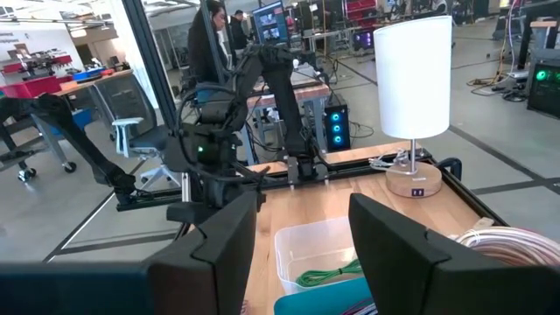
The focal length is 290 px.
the teal bin @ x=325, y=301 lateral displacement - Right 66 mm
the teal bin @ x=325, y=301 camera distance - 459 mm
